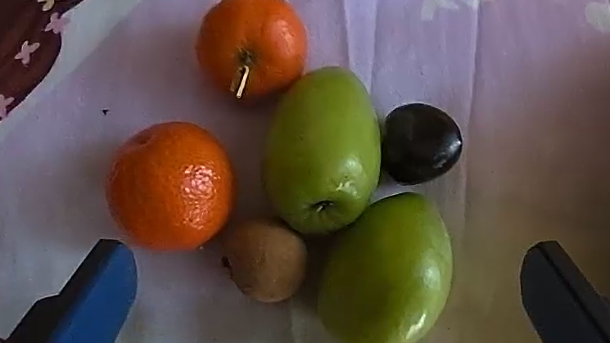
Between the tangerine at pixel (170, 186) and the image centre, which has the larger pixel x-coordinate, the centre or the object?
the centre
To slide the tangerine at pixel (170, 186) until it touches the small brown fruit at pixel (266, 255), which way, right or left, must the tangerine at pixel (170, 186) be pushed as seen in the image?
right
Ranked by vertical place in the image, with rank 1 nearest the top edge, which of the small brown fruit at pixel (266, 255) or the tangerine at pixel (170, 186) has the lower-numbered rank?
the tangerine
